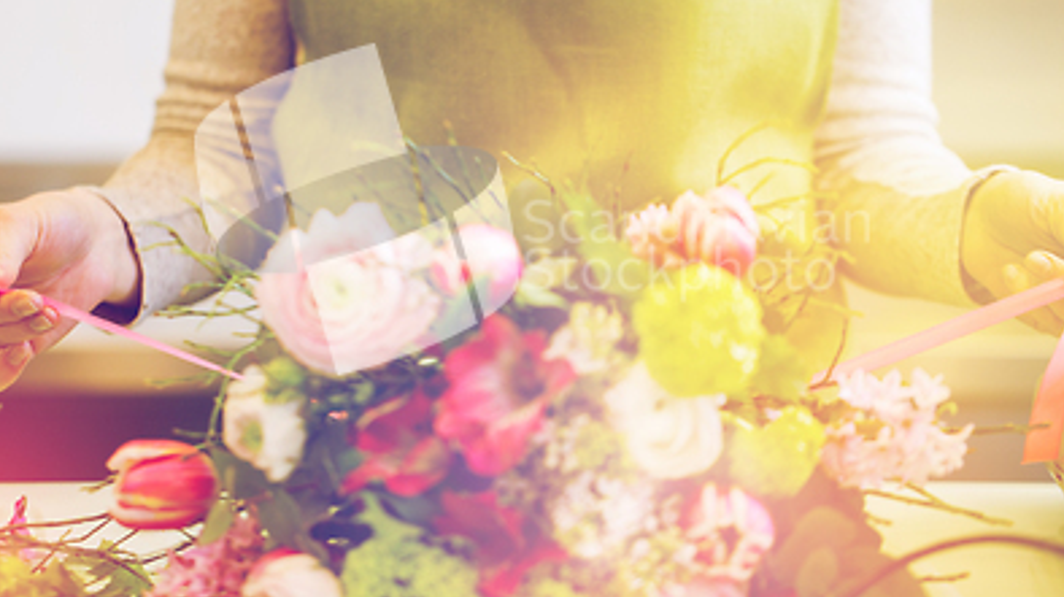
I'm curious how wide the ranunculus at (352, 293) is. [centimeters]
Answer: around 8.0 cm
